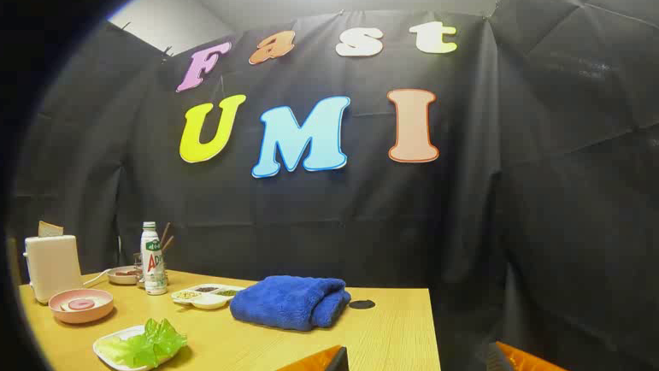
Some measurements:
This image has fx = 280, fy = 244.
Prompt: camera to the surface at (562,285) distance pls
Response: 0.343 meters

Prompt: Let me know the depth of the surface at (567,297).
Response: 0.324 meters

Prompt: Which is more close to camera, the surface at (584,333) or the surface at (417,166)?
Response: the surface at (584,333)

